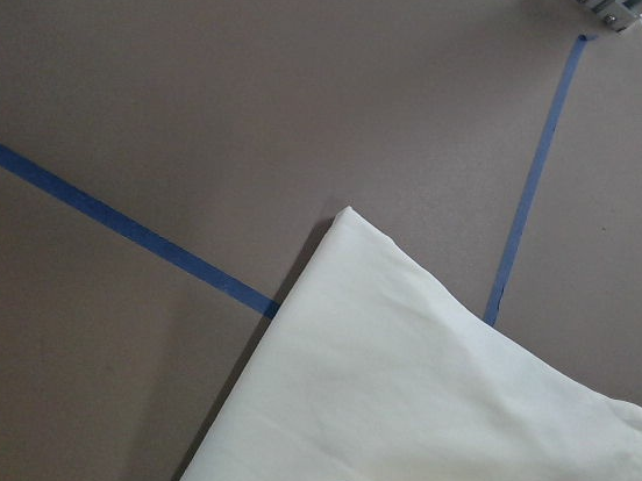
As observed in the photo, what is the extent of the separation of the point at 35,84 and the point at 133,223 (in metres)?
0.094

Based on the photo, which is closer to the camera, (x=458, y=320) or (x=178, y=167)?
(x=178, y=167)

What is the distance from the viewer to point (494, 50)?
1.408 feet

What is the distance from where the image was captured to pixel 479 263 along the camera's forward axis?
0.373 metres

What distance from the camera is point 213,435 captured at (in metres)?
0.283

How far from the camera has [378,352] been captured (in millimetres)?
329

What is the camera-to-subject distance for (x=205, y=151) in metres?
0.322

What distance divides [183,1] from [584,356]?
0.362 meters

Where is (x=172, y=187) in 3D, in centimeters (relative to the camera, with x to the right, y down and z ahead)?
(-8.5, -3.0, 31.0)

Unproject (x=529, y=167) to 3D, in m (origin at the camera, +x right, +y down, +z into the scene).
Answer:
(0.159, -0.056, 0.413)

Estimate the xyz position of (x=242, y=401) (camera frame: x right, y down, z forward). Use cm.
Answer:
(-4.2, 8.7, 29.3)

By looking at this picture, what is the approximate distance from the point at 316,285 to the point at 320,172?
7.4 cm

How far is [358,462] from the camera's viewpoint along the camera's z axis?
30.8 cm

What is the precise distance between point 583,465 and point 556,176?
20.8 centimetres

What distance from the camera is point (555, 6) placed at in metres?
0.468

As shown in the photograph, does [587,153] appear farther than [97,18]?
Yes

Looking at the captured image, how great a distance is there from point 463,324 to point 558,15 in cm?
29.8

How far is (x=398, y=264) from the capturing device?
348 mm

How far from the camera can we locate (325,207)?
34.1 cm

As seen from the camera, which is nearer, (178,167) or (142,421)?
(142,421)

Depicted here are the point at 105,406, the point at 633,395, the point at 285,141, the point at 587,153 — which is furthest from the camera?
the point at 587,153

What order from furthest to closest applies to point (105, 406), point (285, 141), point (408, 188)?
point (408, 188)
point (285, 141)
point (105, 406)

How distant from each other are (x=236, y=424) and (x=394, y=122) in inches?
8.76
